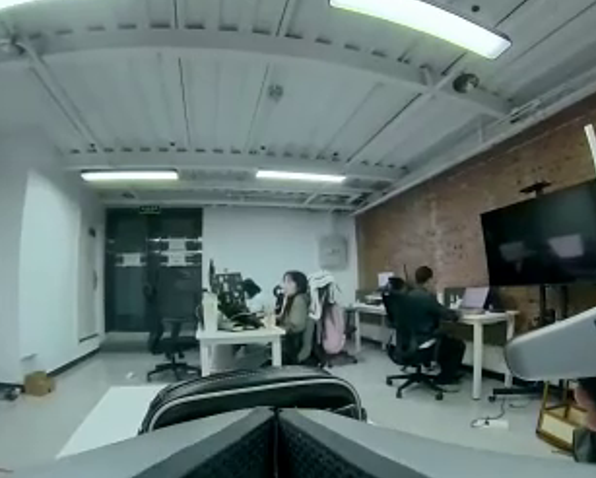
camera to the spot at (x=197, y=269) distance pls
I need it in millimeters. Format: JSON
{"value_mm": 4219}

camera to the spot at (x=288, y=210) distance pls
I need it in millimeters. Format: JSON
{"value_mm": 4775}

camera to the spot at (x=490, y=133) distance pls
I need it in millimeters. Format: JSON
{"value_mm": 2680}

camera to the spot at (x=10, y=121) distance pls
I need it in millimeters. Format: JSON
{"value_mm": 1997}

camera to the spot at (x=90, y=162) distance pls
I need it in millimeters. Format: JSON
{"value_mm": 2919}

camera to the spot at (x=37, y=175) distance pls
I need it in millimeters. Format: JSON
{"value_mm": 2293}

